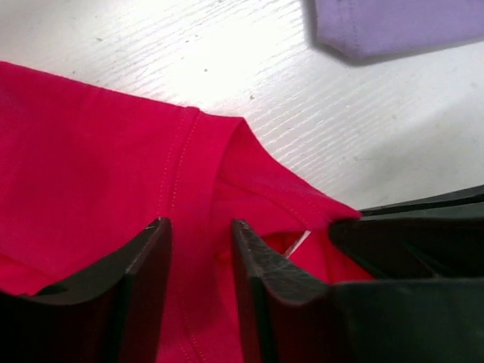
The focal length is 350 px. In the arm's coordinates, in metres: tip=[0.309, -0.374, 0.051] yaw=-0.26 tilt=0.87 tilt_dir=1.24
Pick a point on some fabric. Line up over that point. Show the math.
Fabric: pixel (52, 168)
Where the gripper would land: (198, 222)
Gap right in the image ~ -0.065 m
Gap up in the image ~ 0.025 m
Image right, in the arm's axes = (cos(yaw), sin(yaw)) = (cos(-0.26), sin(-0.26)) = (0.966, -0.257)
Image up, in the arm's axes = (-sin(yaw), cos(yaw)) = (0.257, 0.966)
Move = gap right * image right + gap up * image up = -0.065 * (0.966, -0.257) + 0.025 * (0.257, 0.966) = (-0.056, 0.041) m
New position = tip + move = (0.309, -0.374) + (-0.056, 0.041) = (0.253, -0.333) m
Length of the move = sqrt((-0.056)**2 + 0.041**2) = 0.069 m
Lined up before moving (within 0.02 m)? 0.069 >= 0.02, so no
